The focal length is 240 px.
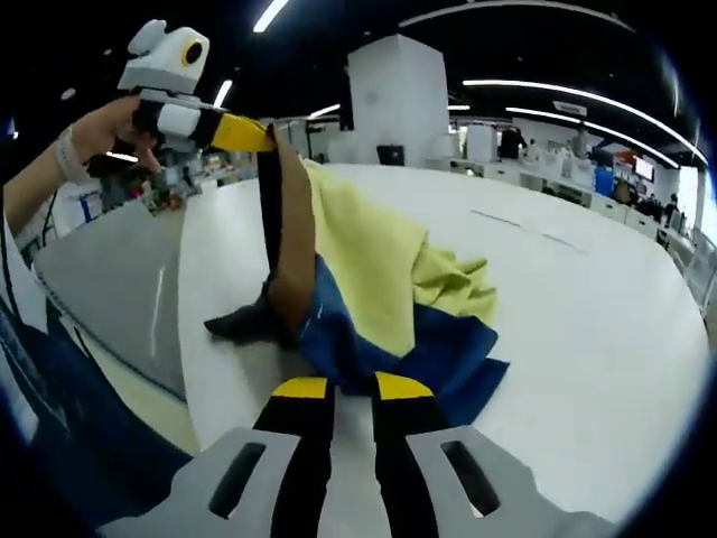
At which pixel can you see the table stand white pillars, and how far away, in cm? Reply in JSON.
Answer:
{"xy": [398, 105], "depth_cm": 242.7}

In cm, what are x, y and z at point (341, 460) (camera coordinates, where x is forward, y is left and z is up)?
(10.3, 0.7, -10.8)

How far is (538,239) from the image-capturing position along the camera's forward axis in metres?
0.337

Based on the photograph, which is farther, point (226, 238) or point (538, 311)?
point (226, 238)

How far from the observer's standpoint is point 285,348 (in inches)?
7.24

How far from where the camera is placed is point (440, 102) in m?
2.615

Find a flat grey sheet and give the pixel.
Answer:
(118, 297)

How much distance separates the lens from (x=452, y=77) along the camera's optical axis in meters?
3.440

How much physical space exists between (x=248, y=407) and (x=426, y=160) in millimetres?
3208

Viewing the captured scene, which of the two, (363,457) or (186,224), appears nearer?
(363,457)

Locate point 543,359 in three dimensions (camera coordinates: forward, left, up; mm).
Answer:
(139, -158, -74)

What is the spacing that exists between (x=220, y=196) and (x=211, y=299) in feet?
3.377

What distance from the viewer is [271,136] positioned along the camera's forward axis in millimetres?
152

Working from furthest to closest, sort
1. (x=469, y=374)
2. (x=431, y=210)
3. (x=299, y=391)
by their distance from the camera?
(x=431, y=210)
(x=469, y=374)
(x=299, y=391)

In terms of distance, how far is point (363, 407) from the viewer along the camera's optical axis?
13.5 cm

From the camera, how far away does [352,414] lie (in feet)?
0.429

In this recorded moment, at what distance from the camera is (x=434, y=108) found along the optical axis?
8.460ft

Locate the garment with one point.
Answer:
(365, 263)

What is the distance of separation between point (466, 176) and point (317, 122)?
22.225 feet

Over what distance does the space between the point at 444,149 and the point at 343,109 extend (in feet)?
6.246
